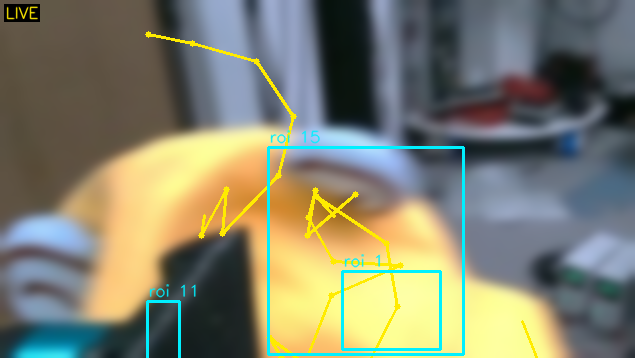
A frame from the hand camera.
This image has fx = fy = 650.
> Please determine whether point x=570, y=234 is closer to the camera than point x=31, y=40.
No
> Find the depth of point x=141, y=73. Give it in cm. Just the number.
170
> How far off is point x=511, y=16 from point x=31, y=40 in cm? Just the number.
194
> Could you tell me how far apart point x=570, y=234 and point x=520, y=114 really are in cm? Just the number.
79
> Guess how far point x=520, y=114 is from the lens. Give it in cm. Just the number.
267
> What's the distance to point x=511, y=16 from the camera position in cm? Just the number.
278
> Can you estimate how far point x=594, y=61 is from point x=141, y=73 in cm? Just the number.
219
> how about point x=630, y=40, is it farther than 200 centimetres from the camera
Yes
